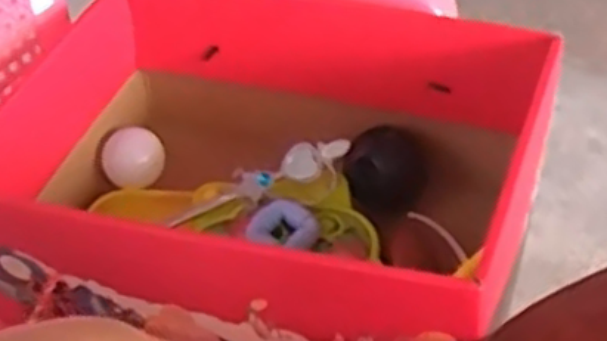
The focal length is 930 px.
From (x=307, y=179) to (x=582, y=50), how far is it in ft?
3.400

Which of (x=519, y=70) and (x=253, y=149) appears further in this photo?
(x=253, y=149)

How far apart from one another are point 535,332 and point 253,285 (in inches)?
7.05

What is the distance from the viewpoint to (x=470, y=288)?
54.7cm

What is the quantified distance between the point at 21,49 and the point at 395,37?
31.4 cm

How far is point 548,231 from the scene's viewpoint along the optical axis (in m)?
1.390

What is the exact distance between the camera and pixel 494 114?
0.768 meters

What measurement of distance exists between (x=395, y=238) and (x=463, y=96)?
13.1 cm

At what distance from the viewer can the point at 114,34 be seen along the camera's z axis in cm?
79.7

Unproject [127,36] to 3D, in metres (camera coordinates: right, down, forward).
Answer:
(-0.155, -0.119, 0.811)

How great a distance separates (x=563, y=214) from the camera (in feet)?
4.582

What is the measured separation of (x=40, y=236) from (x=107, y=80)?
0.704 feet

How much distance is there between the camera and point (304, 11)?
2.559 ft

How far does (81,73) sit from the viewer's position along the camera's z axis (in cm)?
78.0

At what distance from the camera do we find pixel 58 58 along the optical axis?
2.456 ft

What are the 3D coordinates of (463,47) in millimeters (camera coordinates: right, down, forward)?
(131, -101, 757)

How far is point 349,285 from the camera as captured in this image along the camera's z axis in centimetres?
57.4

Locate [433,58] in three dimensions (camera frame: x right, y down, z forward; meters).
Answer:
(0.108, -0.093, 0.768)

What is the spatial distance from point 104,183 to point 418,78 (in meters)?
0.304

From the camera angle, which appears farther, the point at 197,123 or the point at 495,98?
the point at 197,123
